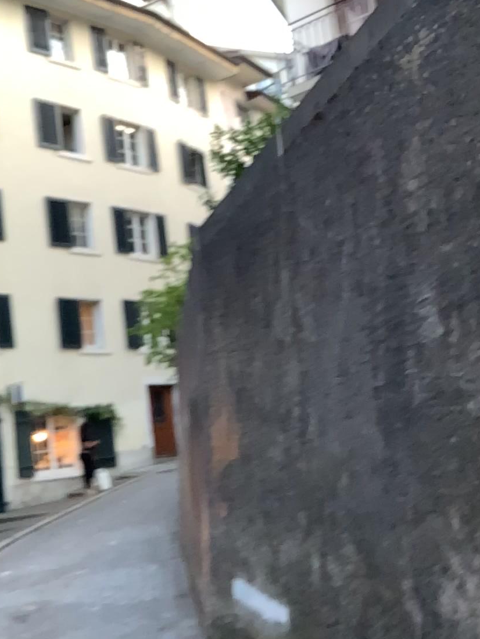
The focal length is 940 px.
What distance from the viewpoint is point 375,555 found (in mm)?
3532

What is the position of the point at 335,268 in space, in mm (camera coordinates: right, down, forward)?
(403, -215, 3939)

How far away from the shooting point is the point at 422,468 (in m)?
3.20

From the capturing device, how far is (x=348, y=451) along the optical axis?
3767 millimetres

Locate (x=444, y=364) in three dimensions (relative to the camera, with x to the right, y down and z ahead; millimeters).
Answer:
(673, 147, 3084)

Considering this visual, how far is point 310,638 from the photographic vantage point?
4.16 meters

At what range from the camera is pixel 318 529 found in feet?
13.3

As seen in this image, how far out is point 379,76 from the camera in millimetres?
3624

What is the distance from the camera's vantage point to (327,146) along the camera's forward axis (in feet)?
13.5

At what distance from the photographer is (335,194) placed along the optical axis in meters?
3.99

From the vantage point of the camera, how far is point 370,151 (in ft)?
12.1
